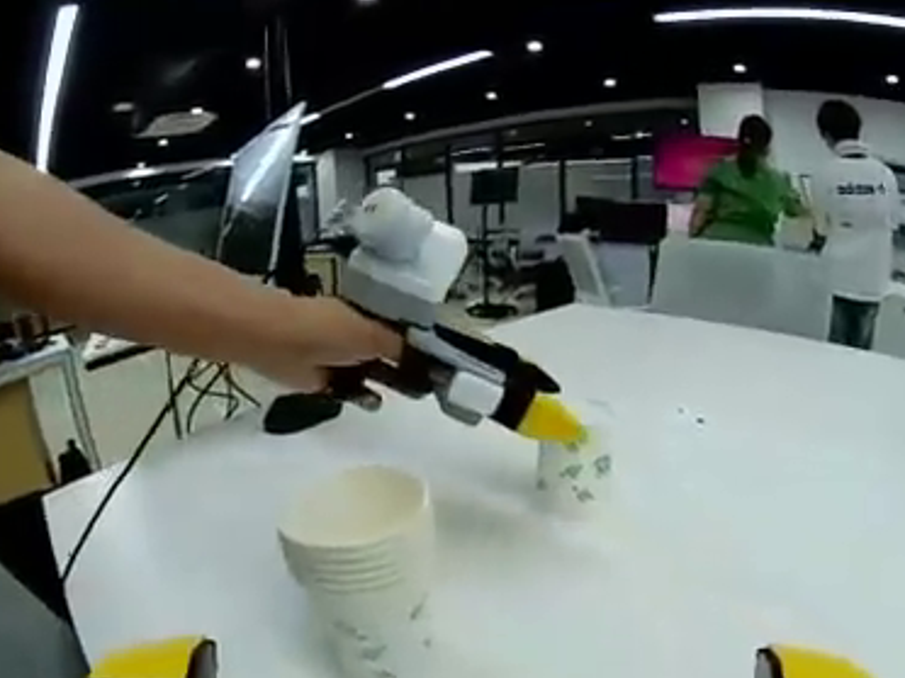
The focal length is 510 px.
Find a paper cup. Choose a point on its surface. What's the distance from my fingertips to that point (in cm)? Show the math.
Where the fingertips would meet: at (523, 614), depth ~ 12.8 cm
Paper cup: at (572, 482), depth ~ 37.8 cm
Ahead = object depth - fingertip depth = 37.8 - 12.8 = 25.0 cm
Right of the fingertips ~ 5.7 cm
Down from the fingertips ~ 0.3 cm
Distance = sqrt(ahead**2 + right**2 + down**2) = sqrt(25.0**2 + 5.7**2 + 0.3**2) = 25.6 cm
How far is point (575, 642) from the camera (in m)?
0.27
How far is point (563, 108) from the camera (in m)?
4.87
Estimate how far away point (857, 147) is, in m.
1.53
